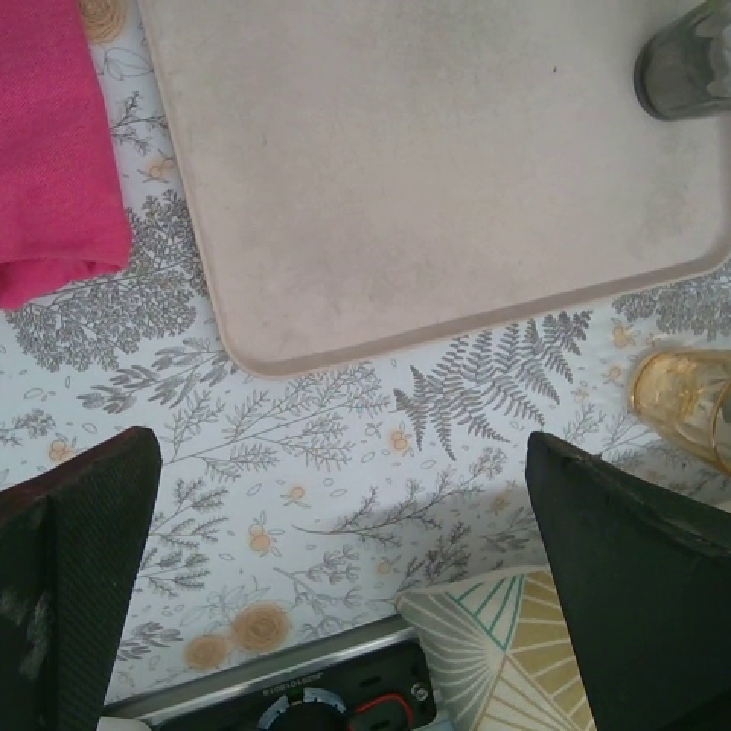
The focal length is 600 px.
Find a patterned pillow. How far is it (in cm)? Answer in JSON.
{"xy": [491, 628], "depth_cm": 35.3}
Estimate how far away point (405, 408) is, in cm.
41.3
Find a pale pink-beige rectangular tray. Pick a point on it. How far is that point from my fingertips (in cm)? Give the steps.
Where the fingertips would meet: at (340, 442), depth ≈ 14.9 cm
Pale pink-beige rectangular tray: at (413, 171), depth ≈ 38.1 cm
Ahead = object depth − fingertip depth = 38.1 − 14.9 = 23.2 cm
Right of the fingertips ≈ 4.9 cm
Down from the fingertips ≈ -14.4 cm
Total distance = √(ahead² + right² + down²) = √(23.2² + 4.9² + (-14.4)²) = 27.7 cm
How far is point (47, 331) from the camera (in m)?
0.355
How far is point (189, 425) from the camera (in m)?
0.384
